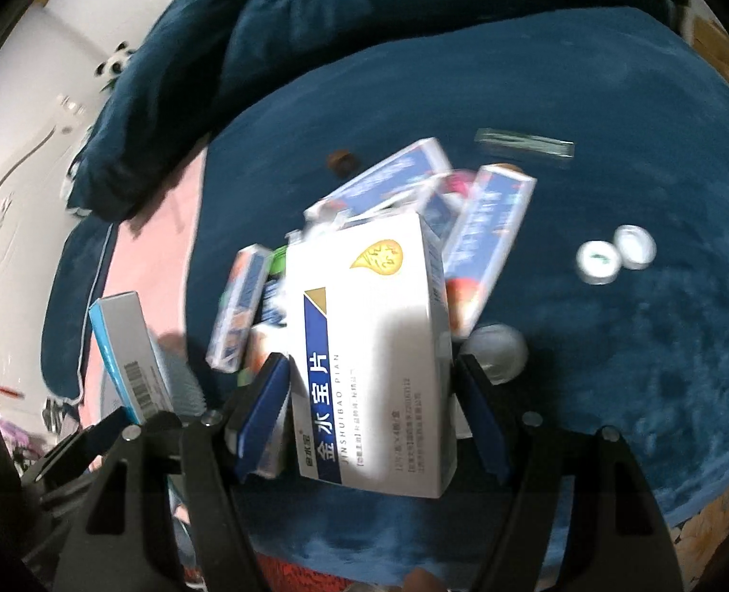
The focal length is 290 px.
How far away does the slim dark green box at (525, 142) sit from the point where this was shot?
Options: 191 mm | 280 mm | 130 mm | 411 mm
191 mm
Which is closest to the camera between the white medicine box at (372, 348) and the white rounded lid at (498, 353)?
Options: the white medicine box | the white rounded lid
the white medicine box
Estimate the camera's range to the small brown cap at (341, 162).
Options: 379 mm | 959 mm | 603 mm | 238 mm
238 mm
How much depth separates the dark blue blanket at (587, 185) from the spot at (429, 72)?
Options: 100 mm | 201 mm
100 mm
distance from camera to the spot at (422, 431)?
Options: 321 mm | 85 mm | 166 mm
85 mm
